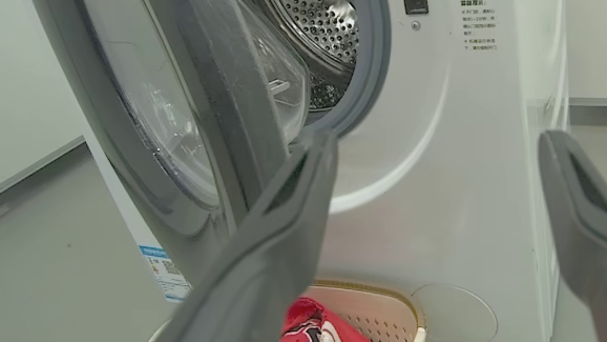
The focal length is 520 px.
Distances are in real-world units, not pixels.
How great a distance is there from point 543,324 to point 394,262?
19.4 cm

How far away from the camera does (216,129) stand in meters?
0.293

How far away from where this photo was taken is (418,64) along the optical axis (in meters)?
0.495

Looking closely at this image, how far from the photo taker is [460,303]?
1.992ft

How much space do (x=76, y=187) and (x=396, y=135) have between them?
1.205 m

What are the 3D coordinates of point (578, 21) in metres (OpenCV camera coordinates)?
(0.541, -0.299, 0.930)

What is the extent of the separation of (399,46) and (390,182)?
152 millimetres

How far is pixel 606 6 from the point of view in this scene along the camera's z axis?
0.886 metres

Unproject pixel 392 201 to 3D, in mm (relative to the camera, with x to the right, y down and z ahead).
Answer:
(97, 35, 574)

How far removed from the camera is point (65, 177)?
1624mm

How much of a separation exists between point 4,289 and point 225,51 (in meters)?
1.063

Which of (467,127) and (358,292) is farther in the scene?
(358,292)

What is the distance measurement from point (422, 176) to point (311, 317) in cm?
21.2

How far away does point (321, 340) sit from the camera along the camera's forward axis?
0.584 meters

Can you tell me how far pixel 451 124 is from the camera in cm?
49.1

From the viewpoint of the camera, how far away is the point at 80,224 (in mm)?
1328

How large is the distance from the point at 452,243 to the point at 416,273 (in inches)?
2.70

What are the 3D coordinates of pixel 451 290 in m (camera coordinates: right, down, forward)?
(0.173, 0.145, 0.603)

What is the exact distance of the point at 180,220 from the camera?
21.37 inches
